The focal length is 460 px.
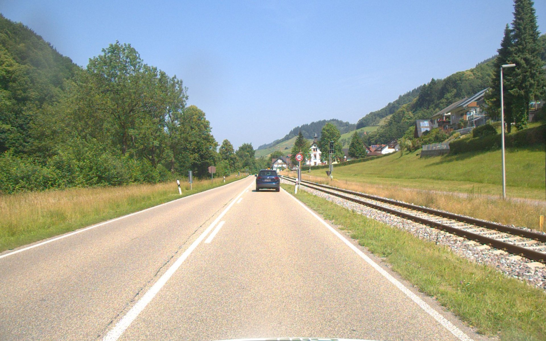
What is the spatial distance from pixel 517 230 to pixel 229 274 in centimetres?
1036

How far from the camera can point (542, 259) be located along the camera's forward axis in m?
8.83

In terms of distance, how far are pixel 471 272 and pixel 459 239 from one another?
5.69m

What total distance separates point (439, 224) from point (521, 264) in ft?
23.1

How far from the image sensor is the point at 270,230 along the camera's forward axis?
12.2 metres

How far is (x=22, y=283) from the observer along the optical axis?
254 inches

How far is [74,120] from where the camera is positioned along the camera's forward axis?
55.8 metres

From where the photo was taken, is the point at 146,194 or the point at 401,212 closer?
the point at 401,212

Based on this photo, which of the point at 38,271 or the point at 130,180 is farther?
the point at 130,180

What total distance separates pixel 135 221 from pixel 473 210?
43.4 ft

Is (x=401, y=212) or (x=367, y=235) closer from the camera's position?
(x=367, y=235)

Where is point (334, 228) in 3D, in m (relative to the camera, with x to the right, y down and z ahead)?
(1.61, 1.63, 13.01)

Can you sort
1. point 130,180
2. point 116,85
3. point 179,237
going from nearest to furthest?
point 179,237 → point 130,180 → point 116,85

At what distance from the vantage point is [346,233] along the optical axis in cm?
1177

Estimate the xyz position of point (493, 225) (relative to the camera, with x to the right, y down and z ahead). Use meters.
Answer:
(6.85, 1.76, 14.58)

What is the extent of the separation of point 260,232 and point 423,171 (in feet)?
182

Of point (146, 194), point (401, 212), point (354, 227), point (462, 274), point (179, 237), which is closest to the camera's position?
point (462, 274)

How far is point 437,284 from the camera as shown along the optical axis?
243 inches

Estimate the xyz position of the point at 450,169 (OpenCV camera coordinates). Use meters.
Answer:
(20.20, 0.23, 53.52)

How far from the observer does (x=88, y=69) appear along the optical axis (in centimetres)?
5330

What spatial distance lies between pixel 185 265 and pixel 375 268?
3.13m

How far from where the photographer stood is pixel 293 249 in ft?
30.8

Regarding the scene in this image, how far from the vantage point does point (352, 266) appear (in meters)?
7.65
